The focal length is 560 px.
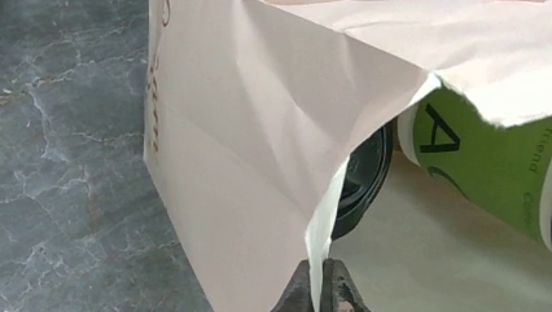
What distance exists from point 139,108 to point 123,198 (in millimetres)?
58

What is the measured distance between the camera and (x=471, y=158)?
23.4cm

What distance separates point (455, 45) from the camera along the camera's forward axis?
117mm

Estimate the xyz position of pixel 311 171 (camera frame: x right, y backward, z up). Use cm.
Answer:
(0.9, -14.0, -0.4)

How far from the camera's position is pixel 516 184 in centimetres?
21.2

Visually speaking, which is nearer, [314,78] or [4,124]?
[314,78]

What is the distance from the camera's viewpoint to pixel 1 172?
32.3 cm

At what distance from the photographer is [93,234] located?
12.94 inches

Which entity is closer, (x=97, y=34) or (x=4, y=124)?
(x=4, y=124)

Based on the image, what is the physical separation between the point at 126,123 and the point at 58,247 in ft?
0.274

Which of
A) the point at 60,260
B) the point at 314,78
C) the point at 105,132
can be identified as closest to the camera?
the point at 314,78

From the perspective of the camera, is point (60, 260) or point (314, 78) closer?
point (314, 78)

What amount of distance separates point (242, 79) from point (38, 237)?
20.5 centimetres

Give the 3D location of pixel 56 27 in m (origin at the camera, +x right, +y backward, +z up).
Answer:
(-0.130, -0.356, 0.076)

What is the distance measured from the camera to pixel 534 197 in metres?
0.204

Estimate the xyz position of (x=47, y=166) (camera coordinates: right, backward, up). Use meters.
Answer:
(-0.129, -0.332, -0.007)

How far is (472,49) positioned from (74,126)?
277 mm

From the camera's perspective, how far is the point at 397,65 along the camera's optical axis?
0.379 ft

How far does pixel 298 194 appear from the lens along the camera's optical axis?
0.145 meters

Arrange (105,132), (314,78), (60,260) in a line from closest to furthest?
(314,78) < (60,260) < (105,132)

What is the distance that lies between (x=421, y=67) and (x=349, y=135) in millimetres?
25

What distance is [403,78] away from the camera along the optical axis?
0.114m
